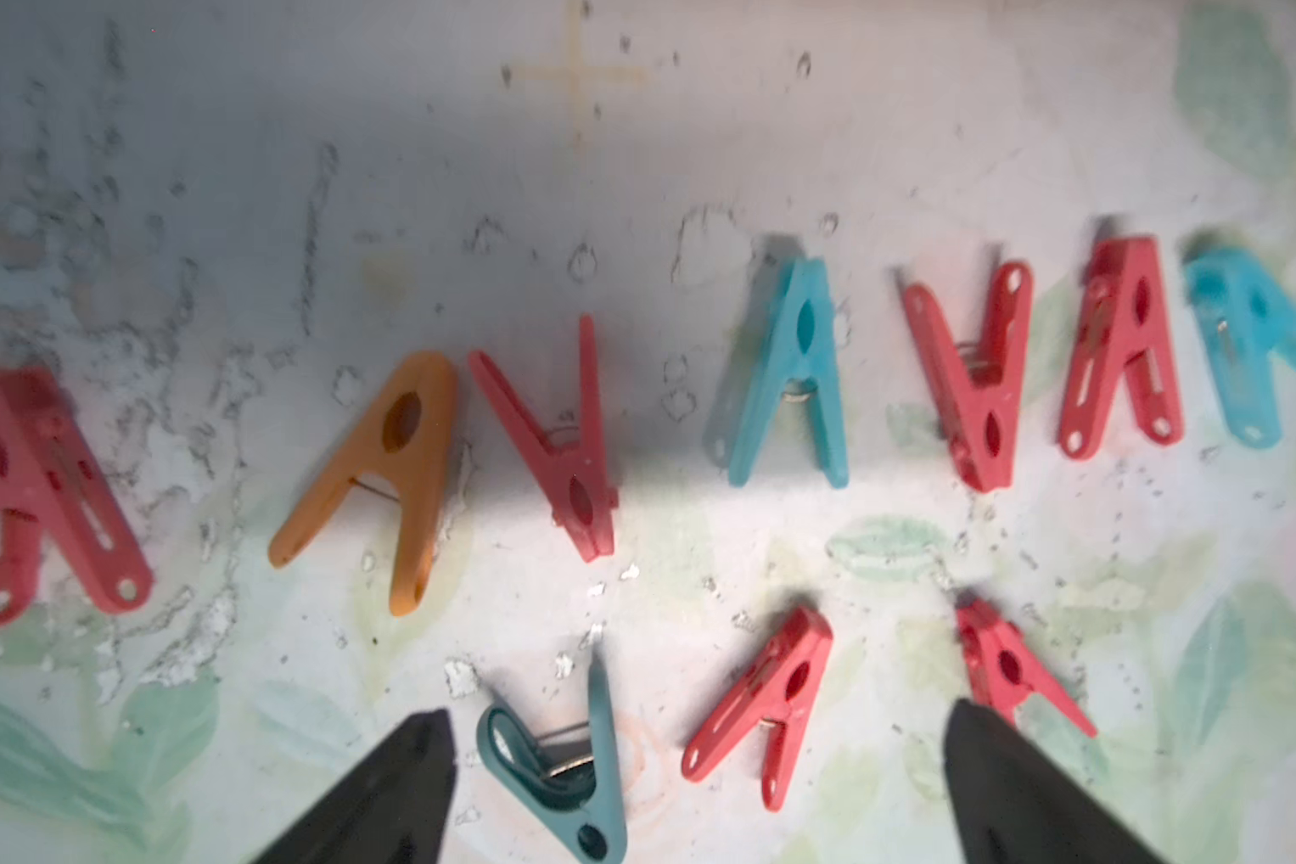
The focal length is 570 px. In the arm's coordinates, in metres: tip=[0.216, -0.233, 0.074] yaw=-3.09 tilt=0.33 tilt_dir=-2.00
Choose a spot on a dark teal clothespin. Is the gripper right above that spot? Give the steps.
Dark teal clothespin: pixel (571, 794)
Spot straight below the gripper: (663, 545)
Offset right in the image: about -0.026 m
Offset up in the image: about -0.064 m
Image right, in the arm's axes = (cos(yaw), sin(yaw)) = (cos(-3.09), sin(-3.09)) = (-0.999, -0.052)
Image up, in the arm's axes = (-sin(yaw), cos(yaw)) = (0.052, -0.999)
Move = offset right * image right + offset up * image up = -0.026 * (-0.999, -0.052) + (-0.064) * (0.052, -0.999) = (0.023, 0.065) m
Target = tip + move = (0.216, -0.233) + (0.023, 0.065) = (0.239, -0.168) m
Distance to move = sqrt(0.023^2 + 0.065^2) = 0.069 m
Lined up (within 0.02 m)? 0.069 >= 0.02, so no
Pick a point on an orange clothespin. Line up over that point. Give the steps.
Orange clothespin: pixel (395, 445)
Spot straight below the gripper: (663, 545)
Offset right in the image: about -0.061 m
Offset up in the image: about 0.032 m
Image right, in the arm's axes = (cos(yaw), sin(yaw)) = (cos(-3.09), sin(-3.09)) = (-0.999, -0.052)
Image up, in the arm's axes = (-sin(yaw), cos(yaw)) = (0.052, -0.999)
Move = offset right * image right + offset up * image up = -0.061 * (-0.999, -0.052) + 0.032 * (0.052, -0.999) = (0.063, -0.029) m
Target = tip + move = (0.216, -0.233) + (0.063, -0.029) = (0.279, -0.262) m
Distance to move = sqrt(0.063^2 + (-0.029)^2) = 0.069 m
Lined up before moving (within 0.02 m)? 0.069 >= 0.02, so no
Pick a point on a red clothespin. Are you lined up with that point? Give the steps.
Red clothespin: pixel (33, 479)
Spot straight below the gripper: (663, 545)
Offset right in the image: about -0.137 m
Offset up in the image: about 0.028 m
Image right, in the arm's axes = (cos(yaw), sin(yaw)) = (cos(-3.09), sin(-3.09)) = (-0.999, -0.052)
Image up, in the arm's axes = (-sin(yaw), cos(yaw)) = (0.052, -0.999)
Move = offset right * image right + offset up * image up = -0.137 * (-0.999, -0.052) + 0.028 * (0.052, -0.999) = (0.138, -0.021) m
Target = tip + move = (0.216, -0.233) + (0.138, -0.021) = (0.354, -0.254) m
Distance to move = sqrt(0.138^2 + (-0.021)^2) = 0.140 m
Lined up (within 0.02 m)? 0.140 >= 0.02, so no
